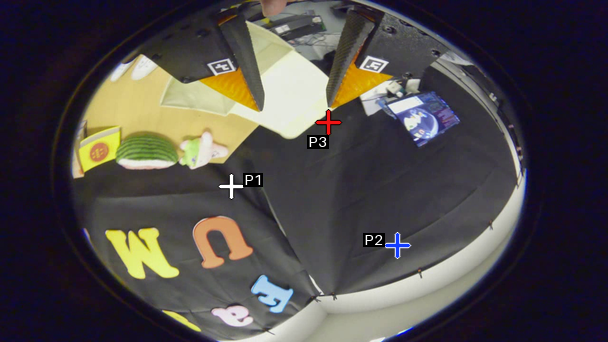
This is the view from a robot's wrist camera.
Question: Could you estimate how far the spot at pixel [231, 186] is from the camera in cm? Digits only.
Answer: 89.2

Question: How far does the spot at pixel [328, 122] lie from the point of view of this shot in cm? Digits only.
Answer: 100.2

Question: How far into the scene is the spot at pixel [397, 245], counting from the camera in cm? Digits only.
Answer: 69.3

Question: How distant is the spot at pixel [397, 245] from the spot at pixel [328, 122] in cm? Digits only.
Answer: 106.2

